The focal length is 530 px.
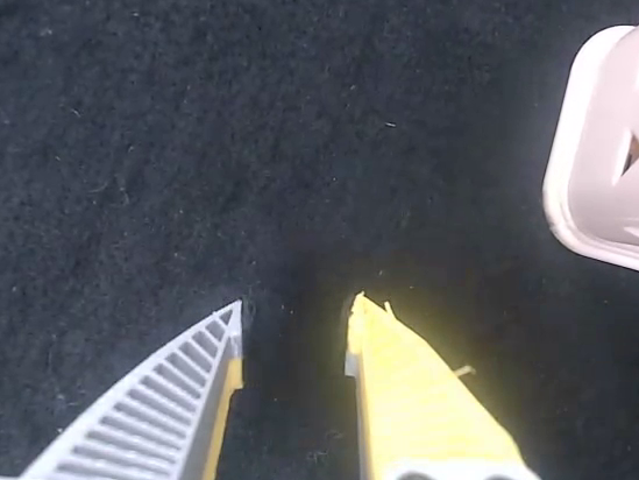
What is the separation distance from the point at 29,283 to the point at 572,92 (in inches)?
6.48

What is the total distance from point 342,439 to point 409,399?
0.063 metres

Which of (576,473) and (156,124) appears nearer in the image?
(156,124)

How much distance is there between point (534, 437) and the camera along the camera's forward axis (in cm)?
16.4

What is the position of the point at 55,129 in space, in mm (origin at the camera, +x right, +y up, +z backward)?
(-70, 29, -139)

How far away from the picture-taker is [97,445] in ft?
0.255

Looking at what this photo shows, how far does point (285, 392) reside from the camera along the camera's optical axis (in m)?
0.150

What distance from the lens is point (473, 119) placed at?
16.1 centimetres

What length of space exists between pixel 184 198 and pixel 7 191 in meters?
0.045

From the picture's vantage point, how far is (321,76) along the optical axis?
0.153 meters

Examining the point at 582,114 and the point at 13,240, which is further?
the point at 582,114

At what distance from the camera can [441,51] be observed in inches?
6.28

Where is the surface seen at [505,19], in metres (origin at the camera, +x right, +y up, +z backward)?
(0.056, 0.067, -0.163)

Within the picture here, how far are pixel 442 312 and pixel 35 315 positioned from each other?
0.373 feet

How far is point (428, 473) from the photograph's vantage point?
7.8cm

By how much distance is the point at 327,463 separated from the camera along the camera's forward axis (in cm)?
15.3

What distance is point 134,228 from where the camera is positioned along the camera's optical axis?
14.3cm

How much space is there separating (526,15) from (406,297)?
94 millimetres

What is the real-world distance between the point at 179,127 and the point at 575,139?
0.376 ft

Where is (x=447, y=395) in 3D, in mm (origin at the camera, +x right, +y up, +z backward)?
(24, -29, -99)

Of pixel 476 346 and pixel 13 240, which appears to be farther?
pixel 476 346
